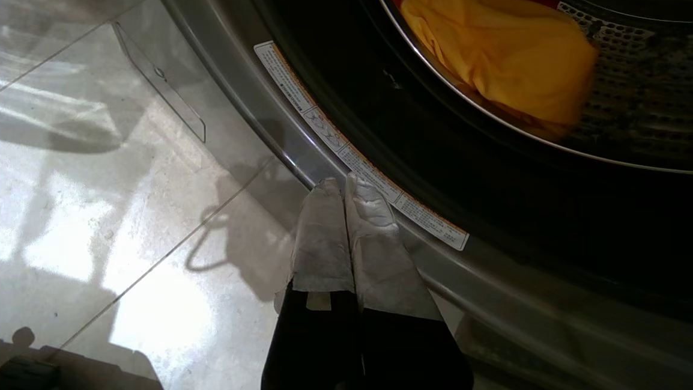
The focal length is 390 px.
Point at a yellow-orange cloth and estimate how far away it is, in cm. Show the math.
Location: (510, 45)
Edge pixels: (400, 9), (590, 81)
Apparent span = sqrt((590 - 400)**2 + (81 - 9)**2) = 203 px
Actual span ~ 15.7 cm
Depth = focal length * actual span / apparent span = 390 * 15.7 / 203 = 30.2 cm
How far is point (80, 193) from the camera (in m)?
0.573
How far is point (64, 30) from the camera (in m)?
0.587
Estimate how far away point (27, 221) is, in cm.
55.2
